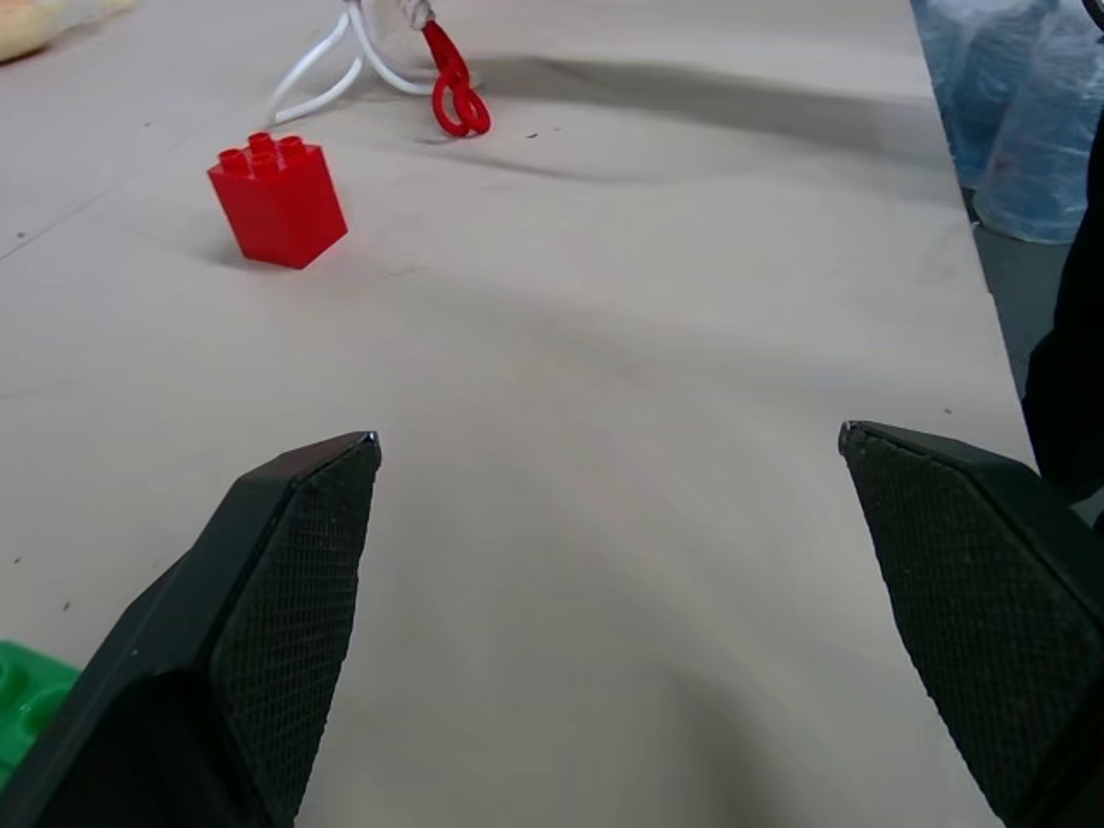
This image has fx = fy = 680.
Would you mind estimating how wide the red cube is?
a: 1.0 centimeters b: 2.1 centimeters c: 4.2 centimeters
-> c
